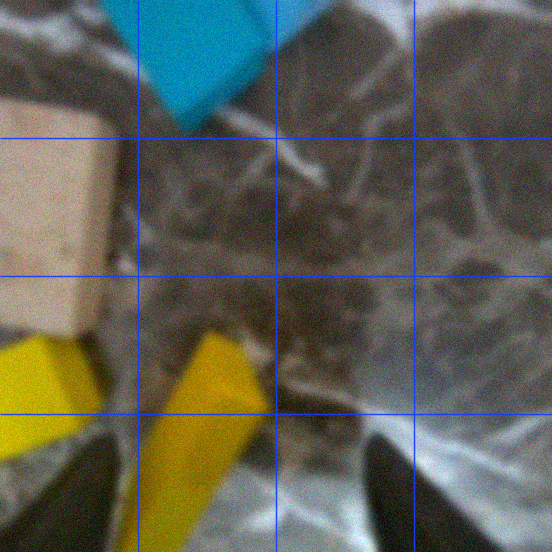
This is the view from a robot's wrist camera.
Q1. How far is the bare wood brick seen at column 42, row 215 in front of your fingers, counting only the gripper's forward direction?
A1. 2.2 cm

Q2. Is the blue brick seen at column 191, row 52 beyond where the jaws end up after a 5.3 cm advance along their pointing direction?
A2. no

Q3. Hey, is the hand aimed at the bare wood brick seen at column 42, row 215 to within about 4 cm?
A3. no

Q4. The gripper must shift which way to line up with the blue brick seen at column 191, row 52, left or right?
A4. left

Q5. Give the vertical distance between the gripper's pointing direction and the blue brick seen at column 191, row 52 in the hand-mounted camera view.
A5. up by 10.0 cm

